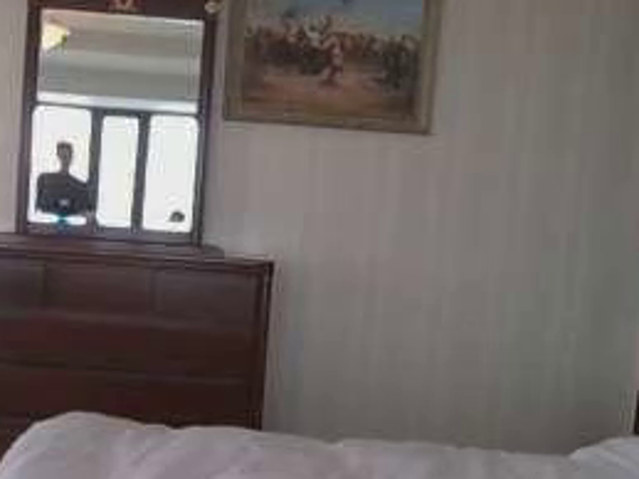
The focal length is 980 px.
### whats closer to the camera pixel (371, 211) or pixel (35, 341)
pixel (35, 341)

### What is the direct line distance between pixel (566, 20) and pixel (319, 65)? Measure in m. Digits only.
1.0

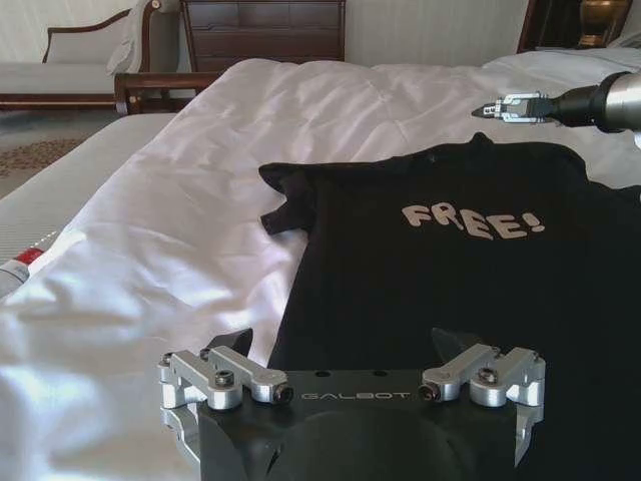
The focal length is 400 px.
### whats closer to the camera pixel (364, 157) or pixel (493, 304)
pixel (493, 304)

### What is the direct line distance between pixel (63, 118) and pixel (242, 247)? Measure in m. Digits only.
3.5

